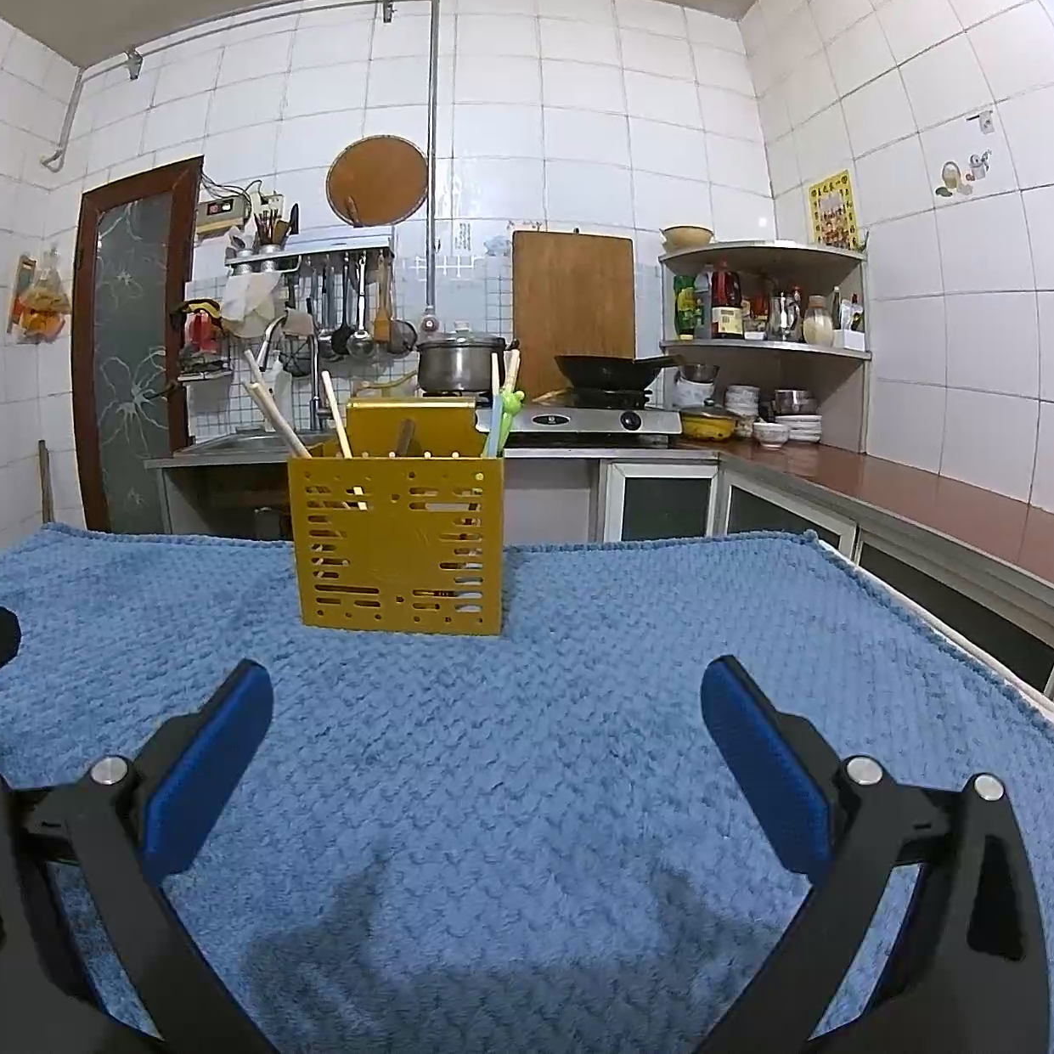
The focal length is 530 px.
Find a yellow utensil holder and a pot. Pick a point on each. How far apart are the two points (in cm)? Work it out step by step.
Yellow utensil holder: pixel (395, 538), depth ~ 36.0 cm
Pot: pixel (456, 362), depth ~ 136.6 cm
Gap across the image ~ 41.0 cm
Depth gap = 136.6 - 36.0 = 100.6 cm
Total distance = sqrt(gap across the image**2 + depth gap**2) = sqrt(41.0**2 + 100.6**2) = 108.6 cm
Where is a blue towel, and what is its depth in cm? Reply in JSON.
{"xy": [508, 841], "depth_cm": 19.2}
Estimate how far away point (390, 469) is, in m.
0.348
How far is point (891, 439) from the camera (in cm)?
119.4
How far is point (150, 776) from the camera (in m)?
0.061
